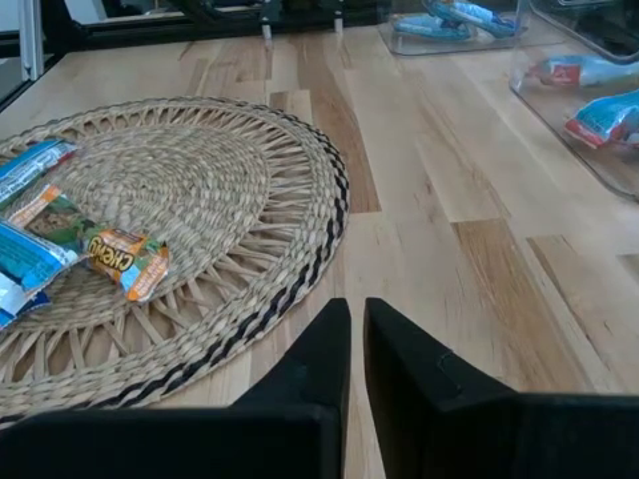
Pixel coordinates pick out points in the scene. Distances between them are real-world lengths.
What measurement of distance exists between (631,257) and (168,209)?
0.316m

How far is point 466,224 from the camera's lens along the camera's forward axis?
0.302 meters

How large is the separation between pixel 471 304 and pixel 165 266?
0.184 m

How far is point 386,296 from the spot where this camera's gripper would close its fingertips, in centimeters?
15.2

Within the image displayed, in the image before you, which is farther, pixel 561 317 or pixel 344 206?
pixel 344 206

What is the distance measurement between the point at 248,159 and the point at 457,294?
21.2 centimetres

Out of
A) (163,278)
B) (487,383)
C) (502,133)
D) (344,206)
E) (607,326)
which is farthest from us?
(502,133)

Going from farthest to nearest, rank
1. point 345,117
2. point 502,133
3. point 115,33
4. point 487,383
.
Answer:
point 115,33 > point 345,117 > point 502,133 > point 487,383

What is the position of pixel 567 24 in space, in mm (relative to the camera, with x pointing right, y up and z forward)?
(342, 296, 594)

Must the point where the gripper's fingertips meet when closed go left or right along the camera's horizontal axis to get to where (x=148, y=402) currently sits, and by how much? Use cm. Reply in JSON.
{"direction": "left", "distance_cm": 9.4}

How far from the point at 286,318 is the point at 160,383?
0.246 ft

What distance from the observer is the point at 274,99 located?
47.6cm

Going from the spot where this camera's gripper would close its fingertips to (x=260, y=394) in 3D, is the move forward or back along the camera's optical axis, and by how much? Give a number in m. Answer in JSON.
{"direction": "back", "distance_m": 0.049}

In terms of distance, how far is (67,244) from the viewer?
0.267m

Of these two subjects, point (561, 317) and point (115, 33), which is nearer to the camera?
point (561, 317)

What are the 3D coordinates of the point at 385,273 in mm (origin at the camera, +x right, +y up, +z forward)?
(41, -21, 271)

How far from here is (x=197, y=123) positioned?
17.08 inches

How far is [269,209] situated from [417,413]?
0.264 meters

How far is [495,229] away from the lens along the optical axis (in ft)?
0.969

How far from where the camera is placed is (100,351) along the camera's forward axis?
23.4 centimetres

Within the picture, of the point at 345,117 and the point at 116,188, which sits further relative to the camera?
the point at 345,117

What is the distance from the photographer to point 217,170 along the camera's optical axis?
36.3 cm

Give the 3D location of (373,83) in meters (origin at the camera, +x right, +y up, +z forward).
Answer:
(0.061, 0.178, 0.491)

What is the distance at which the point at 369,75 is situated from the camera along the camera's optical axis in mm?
508

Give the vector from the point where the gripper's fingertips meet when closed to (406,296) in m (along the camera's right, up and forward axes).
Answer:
(0.043, -0.015, 0.147)

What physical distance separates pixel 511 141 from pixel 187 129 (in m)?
0.305

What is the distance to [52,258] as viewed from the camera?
250mm
